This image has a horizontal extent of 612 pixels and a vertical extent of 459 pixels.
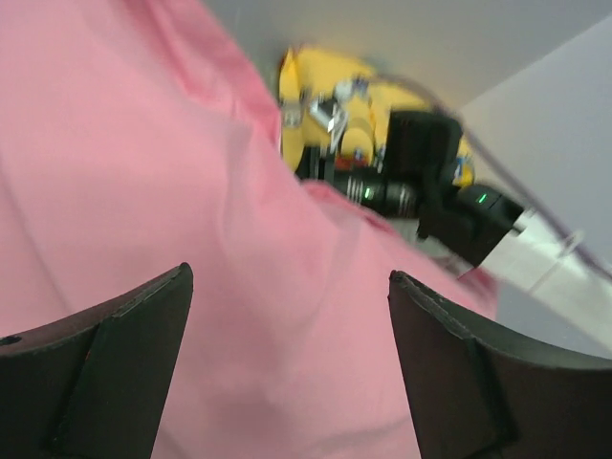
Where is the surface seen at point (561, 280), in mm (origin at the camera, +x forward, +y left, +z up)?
(328, -228, -43)

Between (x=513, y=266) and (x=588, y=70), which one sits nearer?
(x=513, y=266)

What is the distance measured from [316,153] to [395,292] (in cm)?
27.9

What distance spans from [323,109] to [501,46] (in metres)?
0.522

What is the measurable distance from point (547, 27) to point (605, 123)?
0.209 metres

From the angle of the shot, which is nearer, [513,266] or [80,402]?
[80,402]

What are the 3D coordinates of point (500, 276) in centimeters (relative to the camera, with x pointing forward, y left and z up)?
(35.5, -18.7, -4.3)

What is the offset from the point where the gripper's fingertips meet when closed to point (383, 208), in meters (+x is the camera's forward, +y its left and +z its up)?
(0.256, -0.092, 0.043)

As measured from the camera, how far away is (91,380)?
81mm

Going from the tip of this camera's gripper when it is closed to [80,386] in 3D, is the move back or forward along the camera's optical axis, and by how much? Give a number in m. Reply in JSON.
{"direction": "back", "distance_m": 0.072}

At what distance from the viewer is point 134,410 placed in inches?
3.97

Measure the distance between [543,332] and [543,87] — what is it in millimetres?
498

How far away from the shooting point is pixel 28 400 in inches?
2.48

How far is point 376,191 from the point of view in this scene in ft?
1.313

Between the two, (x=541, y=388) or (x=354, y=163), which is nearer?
(x=541, y=388)

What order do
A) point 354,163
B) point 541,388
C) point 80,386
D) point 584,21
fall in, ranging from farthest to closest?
point 584,21 → point 354,163 → point 80,386 → point 541,388

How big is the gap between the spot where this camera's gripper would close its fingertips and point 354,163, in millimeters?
469

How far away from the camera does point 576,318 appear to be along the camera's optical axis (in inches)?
13.00

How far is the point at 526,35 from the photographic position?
703 mm

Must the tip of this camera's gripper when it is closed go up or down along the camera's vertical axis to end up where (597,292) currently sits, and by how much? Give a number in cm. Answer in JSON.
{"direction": "down", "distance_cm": 3.4}

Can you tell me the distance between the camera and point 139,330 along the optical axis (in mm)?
103

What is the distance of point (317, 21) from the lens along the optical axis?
0.591 m

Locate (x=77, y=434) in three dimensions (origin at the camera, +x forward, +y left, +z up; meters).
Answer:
(0.077, 0.047, -0.042)

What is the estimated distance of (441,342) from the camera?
9.3 cm

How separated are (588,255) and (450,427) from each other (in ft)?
1.111

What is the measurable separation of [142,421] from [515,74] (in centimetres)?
94.7

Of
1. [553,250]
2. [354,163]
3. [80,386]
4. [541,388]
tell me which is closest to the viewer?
[541,388]
